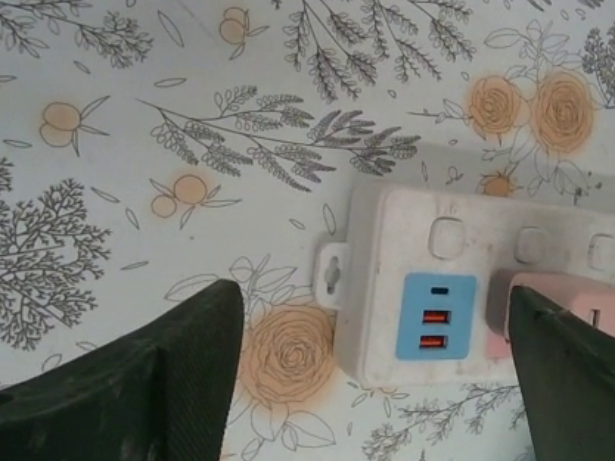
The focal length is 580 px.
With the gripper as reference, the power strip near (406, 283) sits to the right.
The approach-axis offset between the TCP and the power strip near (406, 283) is four centimetres.
